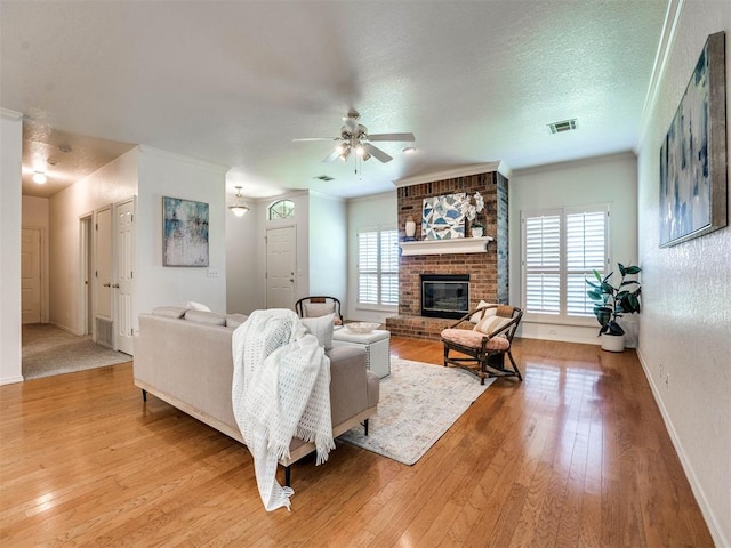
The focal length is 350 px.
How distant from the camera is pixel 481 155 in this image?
5.12m

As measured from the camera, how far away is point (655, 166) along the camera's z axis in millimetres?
3234

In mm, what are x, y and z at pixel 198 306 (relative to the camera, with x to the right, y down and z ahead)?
(-1517, 295, 3186)

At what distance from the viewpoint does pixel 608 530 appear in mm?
1568

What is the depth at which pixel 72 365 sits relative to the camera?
165 inches

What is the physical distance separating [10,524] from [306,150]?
4.34 metres

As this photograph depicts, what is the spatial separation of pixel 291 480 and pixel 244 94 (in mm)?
3191

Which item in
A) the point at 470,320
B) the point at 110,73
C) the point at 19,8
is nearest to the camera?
the point at 19,8

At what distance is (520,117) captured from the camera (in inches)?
150

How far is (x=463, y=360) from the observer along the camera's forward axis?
4188 mm

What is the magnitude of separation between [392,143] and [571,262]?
330cm

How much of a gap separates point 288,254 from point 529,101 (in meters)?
5.33

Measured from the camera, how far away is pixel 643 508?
5.61ft

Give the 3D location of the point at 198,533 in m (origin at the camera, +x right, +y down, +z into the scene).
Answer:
(-0.74, 1.15, 1.56)

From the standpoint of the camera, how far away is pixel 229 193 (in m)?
7.36

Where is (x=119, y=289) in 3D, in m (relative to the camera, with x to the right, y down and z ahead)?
(-3.49, 0.22, 4.98)

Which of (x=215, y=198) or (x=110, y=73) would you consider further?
(x=215, y=198)

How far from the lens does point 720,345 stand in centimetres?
150

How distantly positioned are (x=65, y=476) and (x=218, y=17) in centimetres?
293

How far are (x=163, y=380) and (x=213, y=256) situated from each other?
291 centimetres

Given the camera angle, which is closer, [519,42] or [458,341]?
[519,42]

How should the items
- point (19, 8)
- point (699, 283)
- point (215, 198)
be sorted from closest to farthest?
point (699, 283) → point (19, 8) → point (215, 198)

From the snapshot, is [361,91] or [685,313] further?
[361,91]
